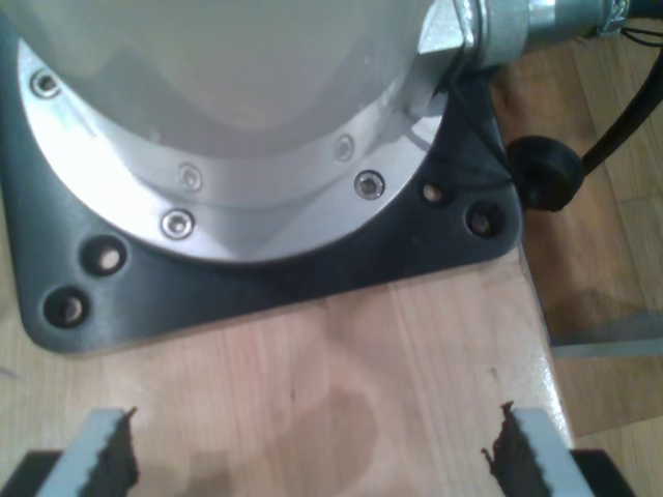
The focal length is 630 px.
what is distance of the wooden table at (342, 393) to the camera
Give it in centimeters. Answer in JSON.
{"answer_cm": 18.8}
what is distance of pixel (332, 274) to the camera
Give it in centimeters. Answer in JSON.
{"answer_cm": 17.1}
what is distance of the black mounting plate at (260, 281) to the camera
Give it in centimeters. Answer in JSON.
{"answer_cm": 16.8}
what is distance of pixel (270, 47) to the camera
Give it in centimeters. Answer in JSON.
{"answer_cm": 7.0}
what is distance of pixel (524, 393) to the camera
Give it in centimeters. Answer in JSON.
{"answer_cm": 19.3}
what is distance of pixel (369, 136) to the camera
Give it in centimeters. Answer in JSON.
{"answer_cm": 11.8}
